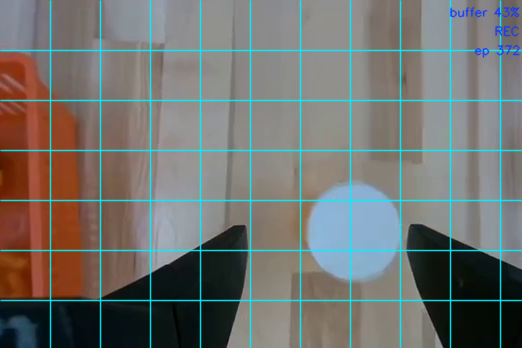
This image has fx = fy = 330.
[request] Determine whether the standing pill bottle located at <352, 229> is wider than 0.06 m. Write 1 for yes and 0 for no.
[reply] 0
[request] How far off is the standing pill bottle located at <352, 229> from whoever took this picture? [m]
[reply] 0.151
